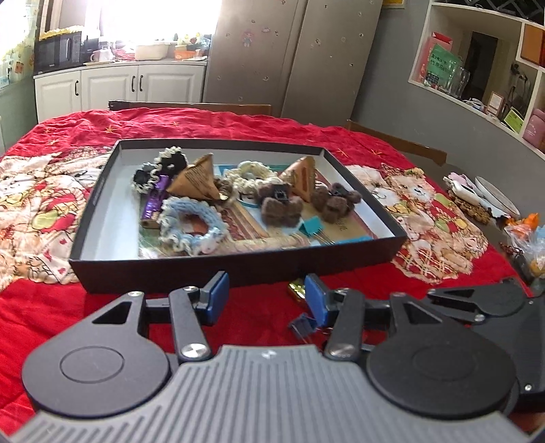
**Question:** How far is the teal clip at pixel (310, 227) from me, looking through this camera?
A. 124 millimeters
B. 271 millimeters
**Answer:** B

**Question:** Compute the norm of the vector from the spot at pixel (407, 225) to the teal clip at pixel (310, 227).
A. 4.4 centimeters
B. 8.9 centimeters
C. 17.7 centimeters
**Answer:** C

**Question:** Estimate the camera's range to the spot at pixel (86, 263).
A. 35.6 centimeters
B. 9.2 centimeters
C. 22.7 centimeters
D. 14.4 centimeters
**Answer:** D

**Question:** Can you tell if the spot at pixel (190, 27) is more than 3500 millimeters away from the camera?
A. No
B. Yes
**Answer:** A

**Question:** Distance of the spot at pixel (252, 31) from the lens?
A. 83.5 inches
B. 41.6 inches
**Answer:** B

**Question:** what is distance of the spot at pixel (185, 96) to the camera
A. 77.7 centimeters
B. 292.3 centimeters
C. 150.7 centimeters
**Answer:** C

